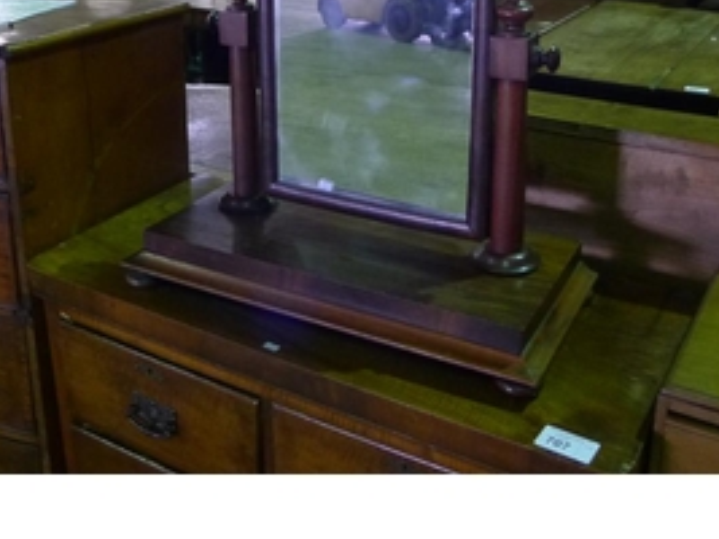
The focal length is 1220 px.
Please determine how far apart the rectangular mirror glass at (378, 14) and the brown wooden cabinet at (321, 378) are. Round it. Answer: 0.5m
